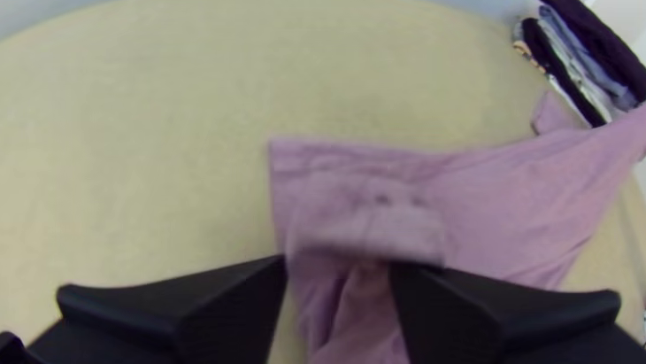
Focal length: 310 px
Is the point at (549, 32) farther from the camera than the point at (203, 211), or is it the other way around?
point at (549, 32)
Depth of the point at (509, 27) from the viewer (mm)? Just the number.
533
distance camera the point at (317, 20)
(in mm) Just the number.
326
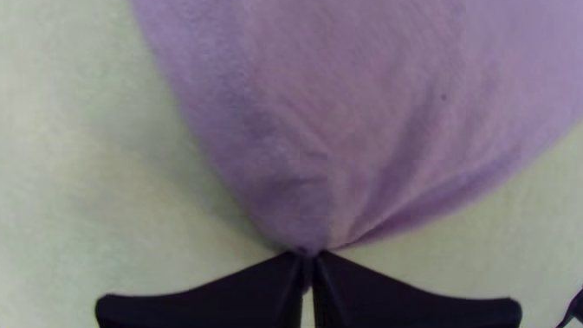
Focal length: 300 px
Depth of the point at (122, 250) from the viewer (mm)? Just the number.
103
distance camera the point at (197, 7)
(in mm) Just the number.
87
